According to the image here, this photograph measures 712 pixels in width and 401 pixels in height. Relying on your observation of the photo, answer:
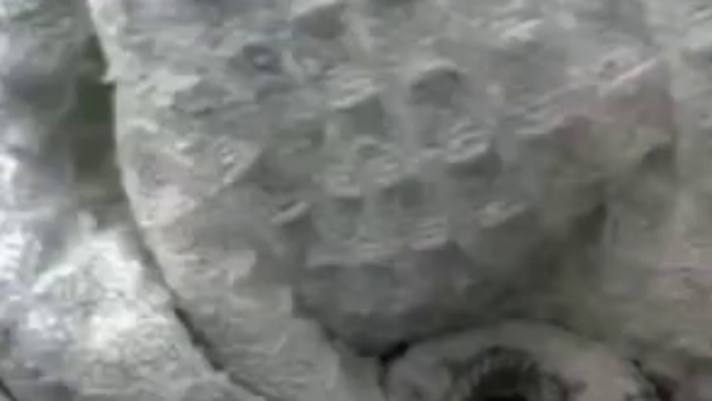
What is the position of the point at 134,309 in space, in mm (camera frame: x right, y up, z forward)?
(-24, -12, 90)

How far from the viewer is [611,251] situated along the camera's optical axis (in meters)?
0.083

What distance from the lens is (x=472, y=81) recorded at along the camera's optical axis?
3.27 inches

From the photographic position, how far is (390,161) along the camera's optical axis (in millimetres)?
87

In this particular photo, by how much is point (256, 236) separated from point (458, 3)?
33 mm

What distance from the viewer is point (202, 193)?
90 millimetres

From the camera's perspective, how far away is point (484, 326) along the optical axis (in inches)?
3.52

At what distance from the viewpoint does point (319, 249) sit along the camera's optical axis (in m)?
0.090

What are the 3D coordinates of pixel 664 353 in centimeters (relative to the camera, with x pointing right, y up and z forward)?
(3.3, -1.6, 7.9)

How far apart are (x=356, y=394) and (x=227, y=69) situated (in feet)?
0.124

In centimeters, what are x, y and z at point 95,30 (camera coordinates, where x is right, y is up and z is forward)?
(-2.8, 1.8, 9.4)

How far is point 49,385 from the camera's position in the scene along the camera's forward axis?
89 mm

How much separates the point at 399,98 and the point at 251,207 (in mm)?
20

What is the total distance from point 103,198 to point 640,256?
61mm

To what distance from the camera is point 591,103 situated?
80 millimetres

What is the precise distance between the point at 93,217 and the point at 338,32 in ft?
0.116

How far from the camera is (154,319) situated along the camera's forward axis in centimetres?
9.0
